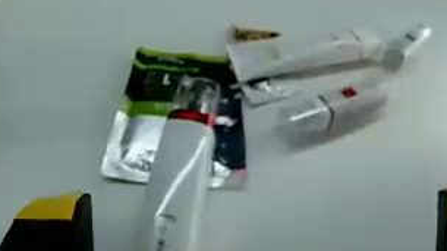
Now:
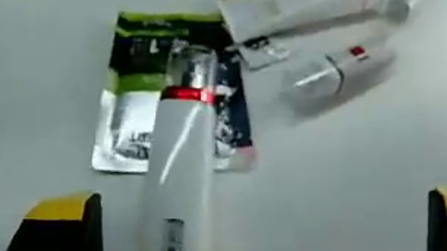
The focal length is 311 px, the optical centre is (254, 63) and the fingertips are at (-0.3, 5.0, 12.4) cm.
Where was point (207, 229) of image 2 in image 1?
[199, 238]
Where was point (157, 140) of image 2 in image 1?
[160, 155]
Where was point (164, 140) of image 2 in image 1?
[167, 154]
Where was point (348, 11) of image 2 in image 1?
[345, 58]
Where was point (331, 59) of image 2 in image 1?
[324, 98]
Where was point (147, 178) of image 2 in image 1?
[147, 188]
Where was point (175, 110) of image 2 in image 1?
[179, 129]
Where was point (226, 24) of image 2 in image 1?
[232, 65]
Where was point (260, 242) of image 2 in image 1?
out of view
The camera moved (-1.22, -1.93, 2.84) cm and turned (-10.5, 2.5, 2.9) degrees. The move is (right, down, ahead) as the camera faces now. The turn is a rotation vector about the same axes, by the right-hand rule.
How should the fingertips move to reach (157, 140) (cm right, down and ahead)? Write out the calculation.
Same point in image 1: (160, 155)
Lens distortion: small
With the camera's turn undone = (160, 155) rotated by (10.5, -2.5, -2.9) degrees = (152, 101)
Shift in y = 101 - 140 = -39 px
Pixels from centre = 101 - 63 = 38 px
Depth = (focal length * move down - pixels from centre * move ahead) / shift = (311 * (-1.93) - 38 * 2.84) / (-39) = (-600.23 - 107.92) / (-39) = -708.15 / (-39) = 18.2 cm
Right of the camera ≈ -6.0 cm
Down from the camera ≈ 4.7 cm
From the fingertips = (right, down, depth) - fingertips = (-6.0, 4.7, 18.2) - (-0.3, 5.0, 12.4) = (-5.7, -0.3, 5.8) cm
Would the fingertips close on that exact spot? no
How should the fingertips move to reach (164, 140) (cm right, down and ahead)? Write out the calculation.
Same point in image 1: (167, 154)
Lens distortion: small
With the camera's turn undone = (167, 154) rotated by (10.5, -2.5, -2.9) degrees = (159, 100)
Shift in y = 100 - 140 = -40 px
Pixels from centre = 100 - 63 = 37 px
Depth = (focal length * move down - pixels from centre * move ahead) / shift = (311 * (-1.93) - 37 * 2.84) / (-40) = (-600.23 - 105.08) / (-40) = -705.31 / (-40) = 17.6 cm
Right of the camera ≈ -5.4 cm
Down from the camera ≈ 4.6 cm
From the fingertips = (right, down, depth) - fingertips = (-5.4, 4.6, 17.6) - (-0.3, 5.0, 12.4) = (-5.1, -0.4, 5.2) cm
Would the fingertips close on that exact spot? no
